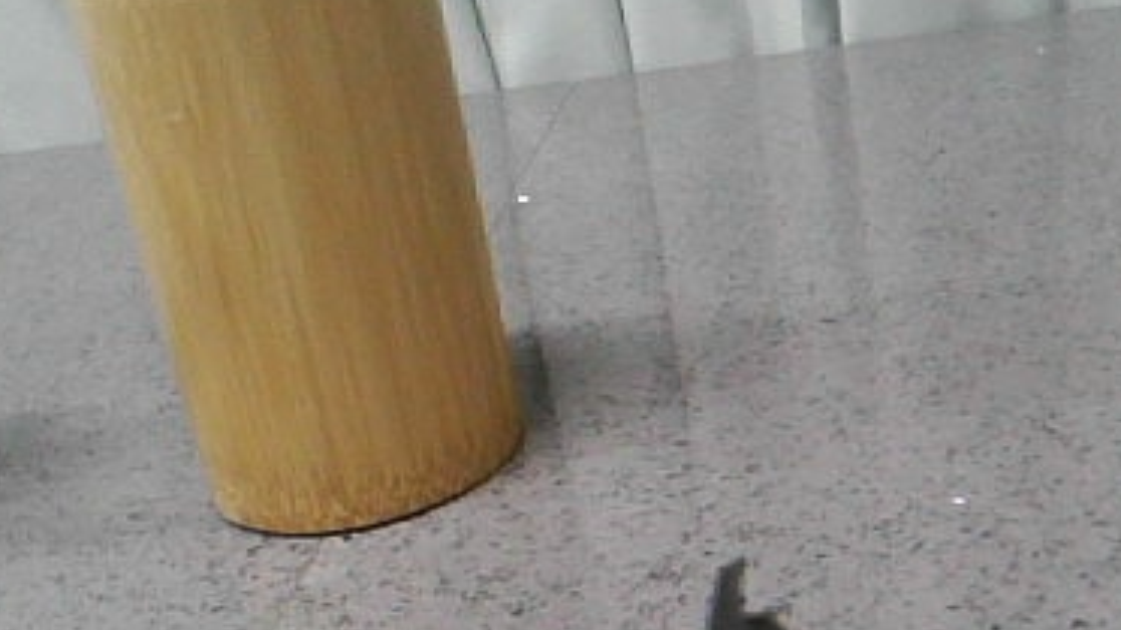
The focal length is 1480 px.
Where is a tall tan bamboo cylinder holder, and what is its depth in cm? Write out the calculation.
Pixel: (275, 70)
Edge pixels: (149, 269), (474, 190)
Apparent span = √((474 - 149)² + (269 - 190)²) = 334 px
True span ≈ 7.6 cm
Depth = focal length · true span / apparent span = 1480 · 7.6 / 334 = 33.7 cm
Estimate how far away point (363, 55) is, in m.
0.321
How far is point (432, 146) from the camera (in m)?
0.340
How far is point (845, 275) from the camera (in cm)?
46.1
